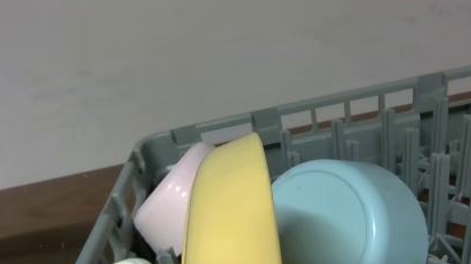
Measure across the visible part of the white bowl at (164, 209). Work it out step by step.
Real size ≈ 8.7 cm
Edge pixels: (153, 249), (182, 156)
Size in pixels = sqrt((182 - 153)^2 + (249 - 156)^2) = 97 px
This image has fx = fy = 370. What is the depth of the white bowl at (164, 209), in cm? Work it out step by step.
Depth = focal length * real size / size in pixels = 370 * 8.7 / 97 = 33.2 cm
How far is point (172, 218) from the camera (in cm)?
29.9
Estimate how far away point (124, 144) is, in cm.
62.5
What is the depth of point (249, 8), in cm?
53.2
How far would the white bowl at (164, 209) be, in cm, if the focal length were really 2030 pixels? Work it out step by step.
Depth = focal length * real size / size in pixels = 2030 * 8.7 / 97 = 182.1 cm
